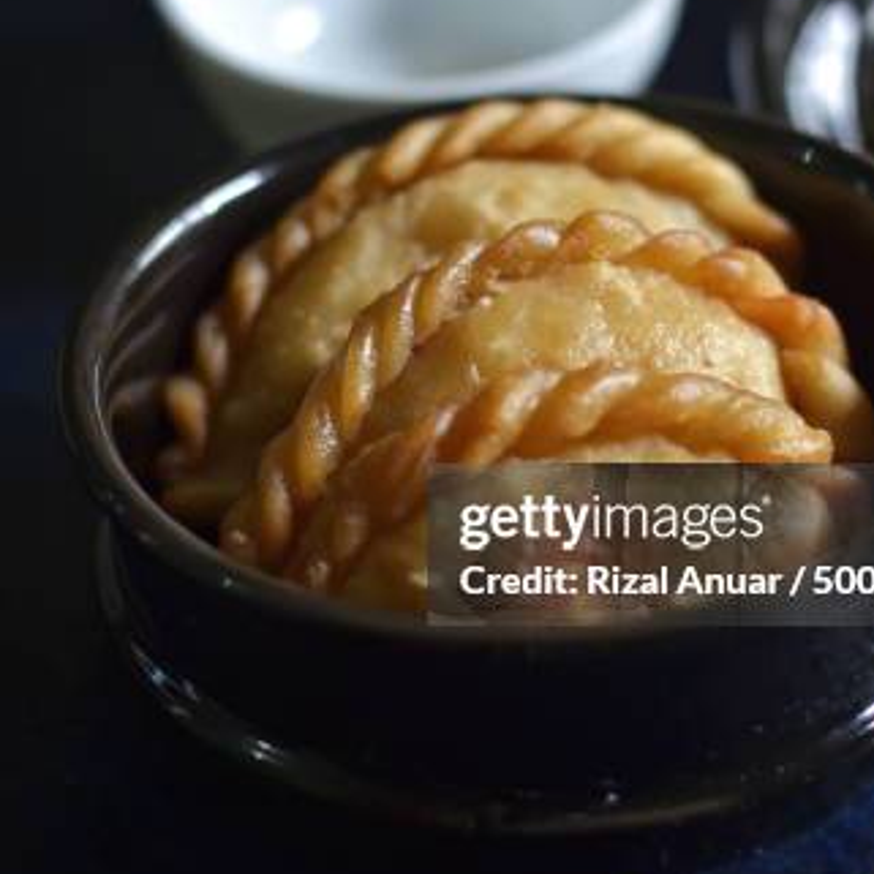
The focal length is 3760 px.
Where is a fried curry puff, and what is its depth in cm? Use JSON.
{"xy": [494, 336], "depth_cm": 46.5}
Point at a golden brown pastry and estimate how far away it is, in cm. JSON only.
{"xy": [548, 336], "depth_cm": 46.6}
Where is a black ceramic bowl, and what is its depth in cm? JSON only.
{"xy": [545, 682], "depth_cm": 43.7}
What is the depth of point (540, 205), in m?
0.500
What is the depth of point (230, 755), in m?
0.463
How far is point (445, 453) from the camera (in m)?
0.454
